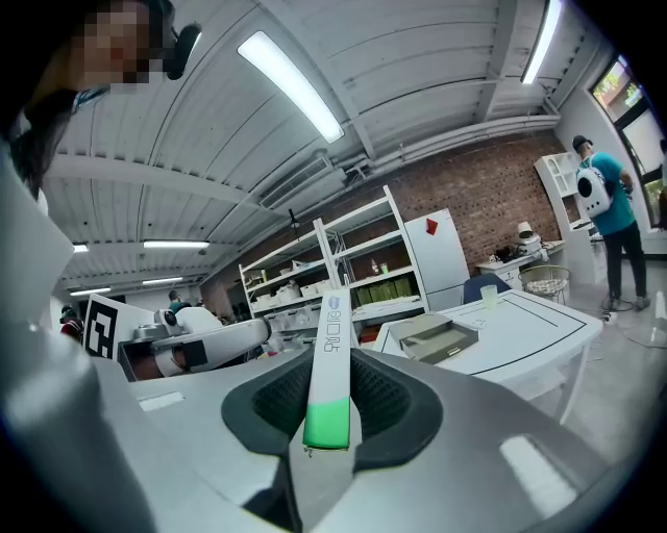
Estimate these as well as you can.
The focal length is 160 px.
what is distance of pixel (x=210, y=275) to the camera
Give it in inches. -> 181.0in.
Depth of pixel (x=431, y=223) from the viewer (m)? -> 1.514m.
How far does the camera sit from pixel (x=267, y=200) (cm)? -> 227.3cm.
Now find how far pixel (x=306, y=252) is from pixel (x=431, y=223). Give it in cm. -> 215.5cm.
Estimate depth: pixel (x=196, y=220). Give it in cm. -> 227.4cm.
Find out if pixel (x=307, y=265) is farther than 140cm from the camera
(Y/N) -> Y.
